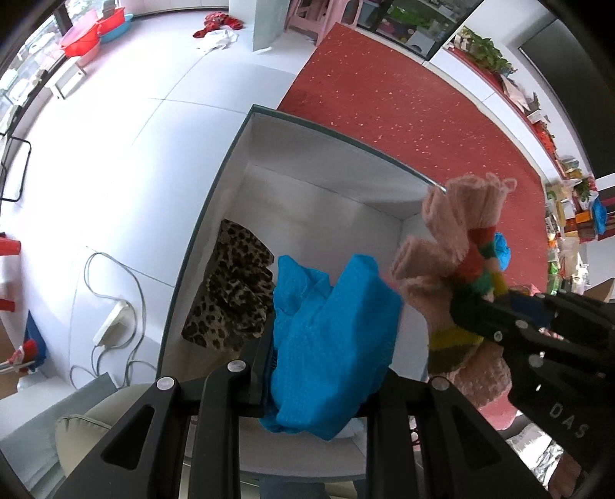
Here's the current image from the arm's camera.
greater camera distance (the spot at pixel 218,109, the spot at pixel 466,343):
The spot at pixel 218,109
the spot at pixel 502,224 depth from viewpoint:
329 millimetres
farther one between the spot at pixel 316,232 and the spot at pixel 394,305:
The spot at pixel 316,232
